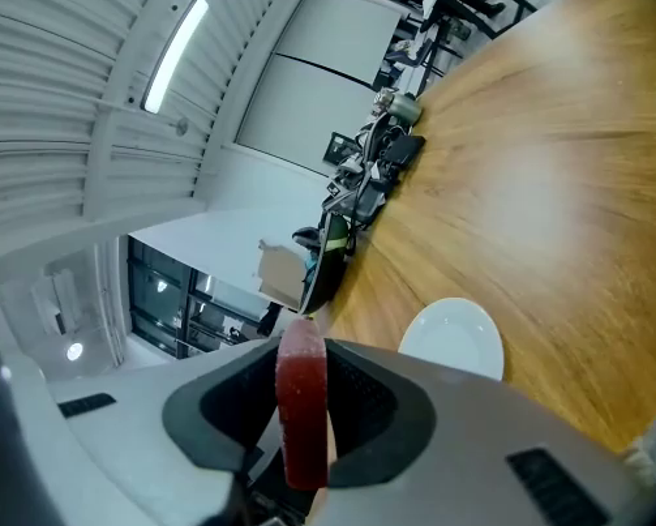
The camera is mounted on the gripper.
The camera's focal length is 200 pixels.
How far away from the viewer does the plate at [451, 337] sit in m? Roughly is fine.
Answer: 0.2m
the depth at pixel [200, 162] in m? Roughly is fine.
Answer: 2.6m
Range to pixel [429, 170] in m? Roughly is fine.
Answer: 0.4m
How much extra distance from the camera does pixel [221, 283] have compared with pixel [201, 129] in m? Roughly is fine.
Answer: 1.4m
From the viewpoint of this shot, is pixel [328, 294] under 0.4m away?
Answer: no
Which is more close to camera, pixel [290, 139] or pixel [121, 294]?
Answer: pixel [290, 139]
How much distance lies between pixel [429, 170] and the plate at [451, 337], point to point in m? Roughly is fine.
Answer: 0.3m
